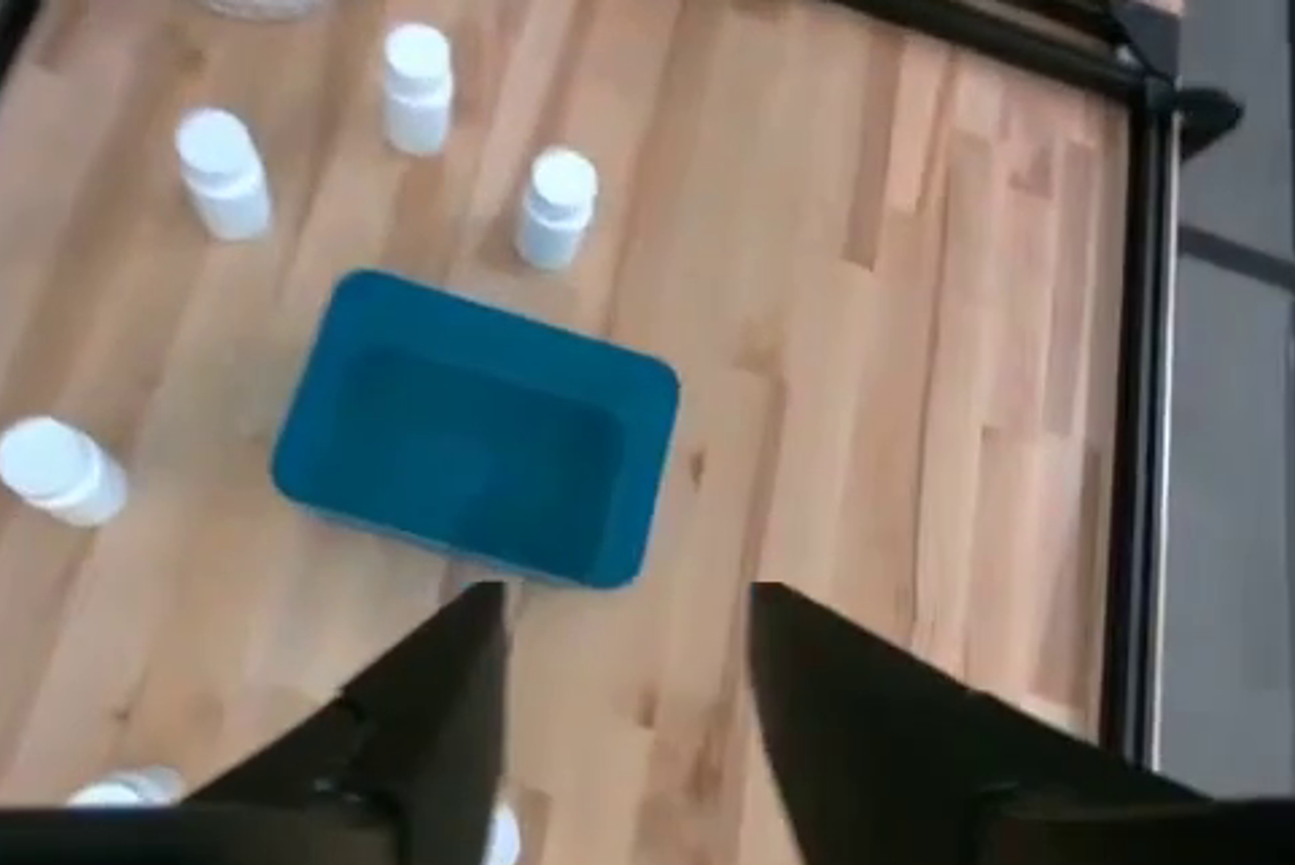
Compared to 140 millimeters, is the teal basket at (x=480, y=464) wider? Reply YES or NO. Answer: YES
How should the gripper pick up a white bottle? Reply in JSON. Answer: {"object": "white bottle", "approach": "from above", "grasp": "close the fingers around the sides", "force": "gentle", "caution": "avoid tipping it over"}
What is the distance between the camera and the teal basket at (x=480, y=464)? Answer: about 497 millimeters
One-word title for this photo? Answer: Bottles
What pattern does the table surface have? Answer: Wood grain in joined strips
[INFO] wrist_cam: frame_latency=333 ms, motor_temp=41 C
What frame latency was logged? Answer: The logged frame latency was 333 ms.
